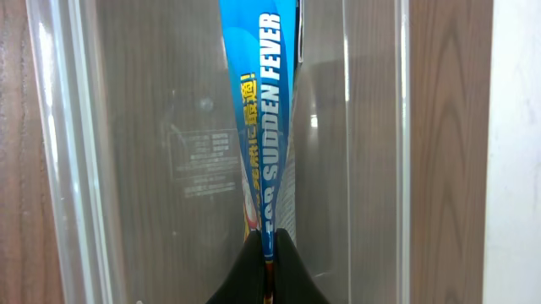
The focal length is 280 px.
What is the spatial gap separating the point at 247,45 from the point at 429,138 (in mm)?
297

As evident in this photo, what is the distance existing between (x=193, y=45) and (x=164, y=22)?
2.1 centimetres

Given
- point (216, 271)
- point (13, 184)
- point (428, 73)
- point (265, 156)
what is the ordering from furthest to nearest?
point (428, 73) → point (216, 271) → point (13, 184) → point (265, 156)

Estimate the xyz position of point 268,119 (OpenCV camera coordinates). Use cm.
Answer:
(0.0, -1.0, 8.4)

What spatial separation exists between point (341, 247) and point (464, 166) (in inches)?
8.90

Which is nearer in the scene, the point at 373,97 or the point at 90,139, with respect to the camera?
the point at 90,139

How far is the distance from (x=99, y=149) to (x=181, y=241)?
75 mm

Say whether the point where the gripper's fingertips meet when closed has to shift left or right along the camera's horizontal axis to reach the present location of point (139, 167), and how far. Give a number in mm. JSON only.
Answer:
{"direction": "left", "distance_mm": 76}

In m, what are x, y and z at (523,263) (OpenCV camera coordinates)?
(0.319, 0.141, 0.340)

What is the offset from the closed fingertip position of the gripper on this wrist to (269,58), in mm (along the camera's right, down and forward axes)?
(1, -64, -9)

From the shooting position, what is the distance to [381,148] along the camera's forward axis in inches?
10.72

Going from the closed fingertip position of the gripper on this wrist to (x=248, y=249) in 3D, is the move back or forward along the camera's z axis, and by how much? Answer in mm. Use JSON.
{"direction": "back", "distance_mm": 18}

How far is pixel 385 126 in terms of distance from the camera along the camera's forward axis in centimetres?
27.3

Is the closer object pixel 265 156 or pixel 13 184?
pixel 265 156

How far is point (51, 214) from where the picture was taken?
0.143 metres

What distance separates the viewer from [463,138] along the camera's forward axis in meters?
0.349

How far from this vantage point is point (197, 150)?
18.0 cm

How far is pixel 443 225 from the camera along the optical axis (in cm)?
33.6

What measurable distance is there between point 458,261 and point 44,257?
43.7cm

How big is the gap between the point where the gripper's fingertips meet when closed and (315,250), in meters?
0.156

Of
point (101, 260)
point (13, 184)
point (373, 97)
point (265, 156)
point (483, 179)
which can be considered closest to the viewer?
point (265, 156)

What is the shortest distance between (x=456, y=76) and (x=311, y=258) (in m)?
0.285

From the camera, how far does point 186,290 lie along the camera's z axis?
18.1cm

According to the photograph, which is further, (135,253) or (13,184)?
(135,253)

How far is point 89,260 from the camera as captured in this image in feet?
0.500

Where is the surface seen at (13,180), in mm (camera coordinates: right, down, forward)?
(-126, 15, 135)

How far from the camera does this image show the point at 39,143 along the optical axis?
13.9cm
